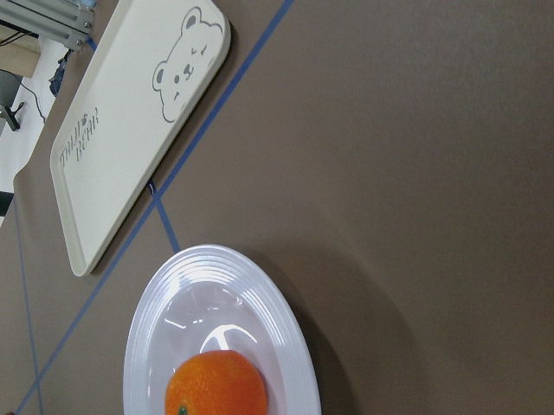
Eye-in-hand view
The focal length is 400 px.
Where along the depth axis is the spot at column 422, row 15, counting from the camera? Around 0.248 metres.
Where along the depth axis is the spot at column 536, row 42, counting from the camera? Around 0.204 metres.
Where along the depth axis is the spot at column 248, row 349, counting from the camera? Around 0.292 metres.
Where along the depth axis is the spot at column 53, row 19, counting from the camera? Around 0.598 metres.
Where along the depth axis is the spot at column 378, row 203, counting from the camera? Around 0.252 metres.
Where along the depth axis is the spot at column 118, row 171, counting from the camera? Around 0.497 metres.
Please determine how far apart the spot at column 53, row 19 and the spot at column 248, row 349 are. It's about 0.584 metres.
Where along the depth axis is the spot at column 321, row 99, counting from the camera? That's 0.295 metres.
